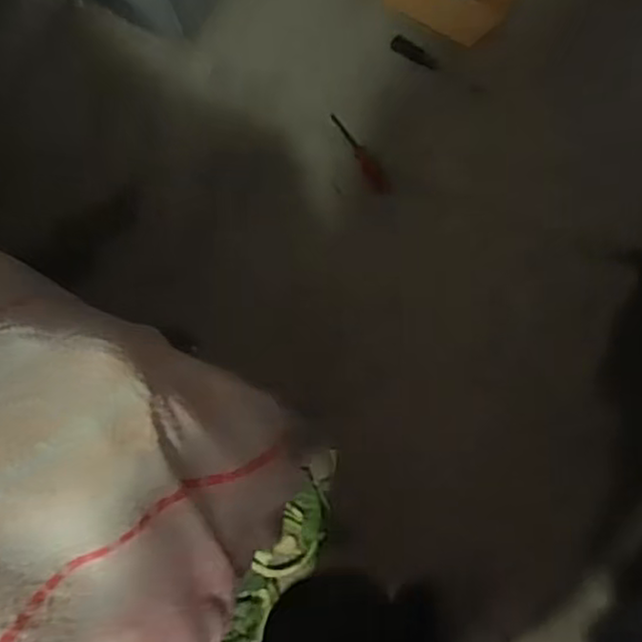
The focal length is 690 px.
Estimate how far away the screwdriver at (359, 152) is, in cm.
134.4
